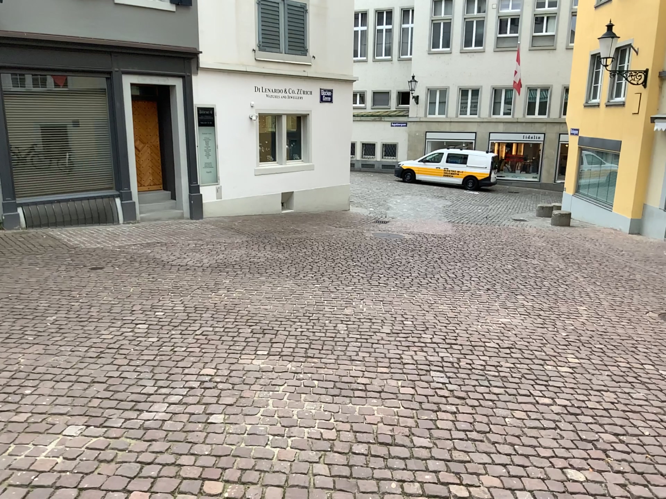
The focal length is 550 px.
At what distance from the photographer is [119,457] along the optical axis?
8.96 feet

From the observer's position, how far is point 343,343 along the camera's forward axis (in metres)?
4.82

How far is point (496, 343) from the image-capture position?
500 cm

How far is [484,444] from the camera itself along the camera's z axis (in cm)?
310

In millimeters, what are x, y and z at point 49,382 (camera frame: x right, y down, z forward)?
(-1820, 867, 3629)

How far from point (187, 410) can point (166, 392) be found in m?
0.32

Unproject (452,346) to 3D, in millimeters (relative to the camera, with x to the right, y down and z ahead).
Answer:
(1100, 843, 4867)

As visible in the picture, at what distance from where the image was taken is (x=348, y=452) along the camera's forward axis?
2.90 m

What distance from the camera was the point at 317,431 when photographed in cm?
310

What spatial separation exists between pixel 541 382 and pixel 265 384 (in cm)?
204

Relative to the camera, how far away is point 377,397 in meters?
3.61

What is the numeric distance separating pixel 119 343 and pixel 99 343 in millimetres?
165

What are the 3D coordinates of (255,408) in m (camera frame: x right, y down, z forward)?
(-0.44, 0.96, 3.35)

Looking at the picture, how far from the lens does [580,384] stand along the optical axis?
13.5 ft

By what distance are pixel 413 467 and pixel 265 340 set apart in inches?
88.0

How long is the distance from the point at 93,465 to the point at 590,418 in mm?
2926

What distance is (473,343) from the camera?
4.97 meters
